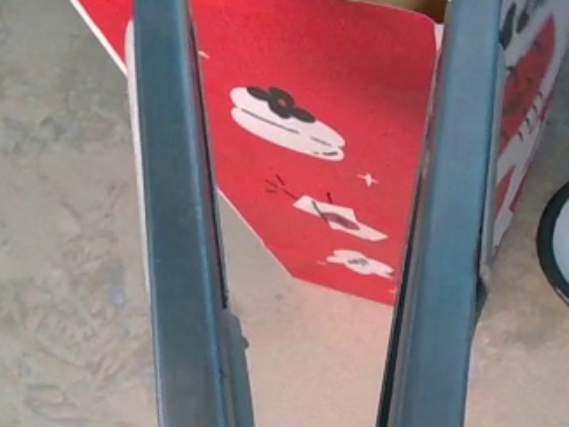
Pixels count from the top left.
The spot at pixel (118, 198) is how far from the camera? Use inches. 18.6 in.
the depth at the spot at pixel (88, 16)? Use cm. 19.9 cm.
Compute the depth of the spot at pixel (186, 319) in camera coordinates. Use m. 0.082 m.
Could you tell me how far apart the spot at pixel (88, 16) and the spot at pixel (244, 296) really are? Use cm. 24.6 cm.
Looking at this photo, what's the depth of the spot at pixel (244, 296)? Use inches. 16.5 in.
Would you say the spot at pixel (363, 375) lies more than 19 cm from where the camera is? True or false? True.
